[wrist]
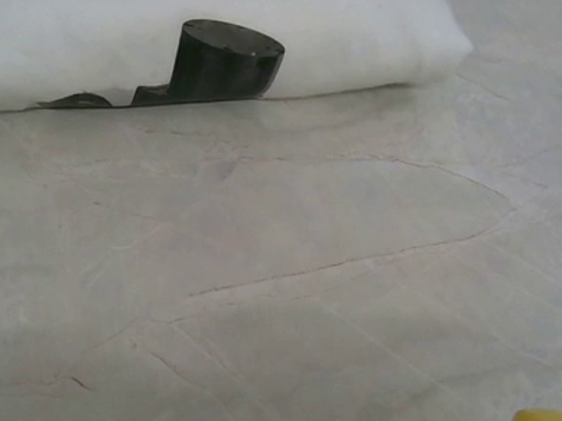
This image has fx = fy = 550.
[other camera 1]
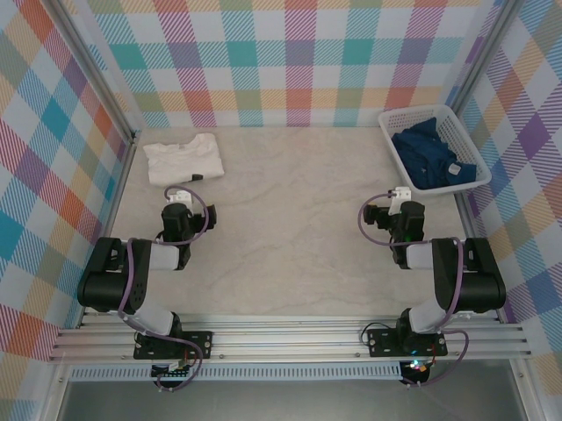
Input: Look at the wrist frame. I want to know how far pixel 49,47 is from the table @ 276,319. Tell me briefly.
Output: About 0.116 metres, straight-line.
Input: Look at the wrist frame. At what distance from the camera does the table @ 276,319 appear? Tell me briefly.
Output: Approximately 0.161 metres.
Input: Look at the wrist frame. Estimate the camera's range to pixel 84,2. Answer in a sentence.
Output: The camera is 0.179 metres from pixel 84,2.
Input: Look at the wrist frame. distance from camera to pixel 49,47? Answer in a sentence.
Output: It's 0.176 metres away.
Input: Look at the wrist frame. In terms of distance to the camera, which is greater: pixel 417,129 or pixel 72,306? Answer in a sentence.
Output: It would be pixel 417,129.
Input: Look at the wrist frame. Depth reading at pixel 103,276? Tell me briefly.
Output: 0.163 metres or so.
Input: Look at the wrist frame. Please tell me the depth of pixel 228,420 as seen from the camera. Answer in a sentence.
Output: It's 0.141 metres away.
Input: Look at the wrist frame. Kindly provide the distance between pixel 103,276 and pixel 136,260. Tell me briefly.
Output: Roughly 0.011 metres in a straight line.
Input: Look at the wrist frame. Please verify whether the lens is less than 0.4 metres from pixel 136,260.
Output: Yes.
